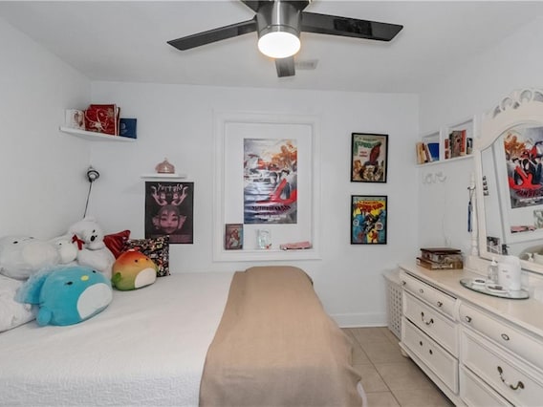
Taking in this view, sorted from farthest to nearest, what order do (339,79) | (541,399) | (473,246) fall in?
(339,79)
(473,246)
(541,399)

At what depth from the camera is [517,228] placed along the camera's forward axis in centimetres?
178

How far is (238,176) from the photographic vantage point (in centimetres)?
298

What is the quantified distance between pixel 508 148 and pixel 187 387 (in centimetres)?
229

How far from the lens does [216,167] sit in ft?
9.59

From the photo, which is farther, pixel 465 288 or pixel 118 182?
pixel 118 182

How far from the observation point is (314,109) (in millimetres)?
2989

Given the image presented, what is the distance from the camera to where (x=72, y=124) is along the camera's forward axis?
2.52 meters

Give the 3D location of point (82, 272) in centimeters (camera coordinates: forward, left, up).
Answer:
(178, 112, -41)

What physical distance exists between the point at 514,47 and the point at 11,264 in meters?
3.39

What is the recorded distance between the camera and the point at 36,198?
7.25 ft

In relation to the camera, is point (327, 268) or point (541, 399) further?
point (327, 268)

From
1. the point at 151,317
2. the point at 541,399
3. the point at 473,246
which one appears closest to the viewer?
the point at 541,399

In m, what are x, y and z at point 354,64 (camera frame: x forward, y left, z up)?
(2.39, -0.69, 1.16)

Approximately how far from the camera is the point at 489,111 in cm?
205

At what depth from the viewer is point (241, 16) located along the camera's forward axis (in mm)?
1778

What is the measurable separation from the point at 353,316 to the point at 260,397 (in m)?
2.07

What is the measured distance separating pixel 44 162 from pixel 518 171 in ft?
10.9

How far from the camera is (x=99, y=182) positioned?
287 centimetres

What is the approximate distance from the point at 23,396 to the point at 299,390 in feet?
3.63

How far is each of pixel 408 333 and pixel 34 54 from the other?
354 cm

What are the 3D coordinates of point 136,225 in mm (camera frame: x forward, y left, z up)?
(2889, 1315, -219)
